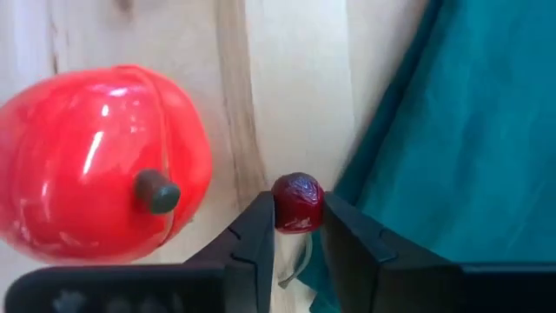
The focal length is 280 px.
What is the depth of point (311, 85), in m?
0.122
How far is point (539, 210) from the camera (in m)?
0.128
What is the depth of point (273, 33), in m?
0.119
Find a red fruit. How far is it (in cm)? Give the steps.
Location: (298, 192)
Edge pixels: (295, 173), (302, 232)
Apparent size = sqrt((302 - 295)^2 + (232 - 173)^2) = 59 px
Real size ≈ 2.1 cm
Depth = focal length * real size / apparent size = 280 * 2.1 / 59 = 10.0 cm
